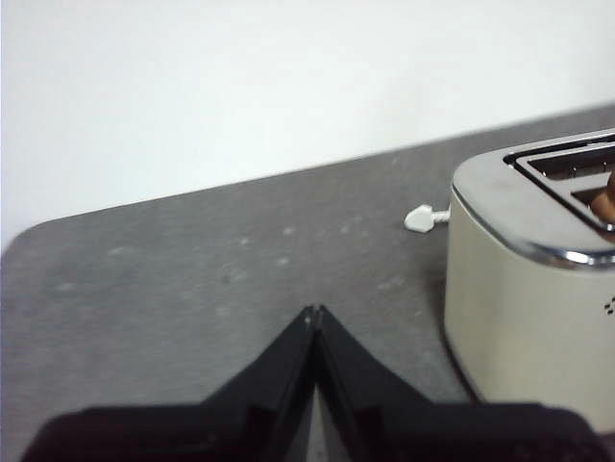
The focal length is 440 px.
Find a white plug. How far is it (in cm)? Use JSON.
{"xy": [421, 220], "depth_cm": 58.6}
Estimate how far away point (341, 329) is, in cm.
11.0
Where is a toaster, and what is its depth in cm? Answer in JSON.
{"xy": [530, 317], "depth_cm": 26.7}
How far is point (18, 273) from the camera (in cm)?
62.7
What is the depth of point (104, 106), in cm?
67.8
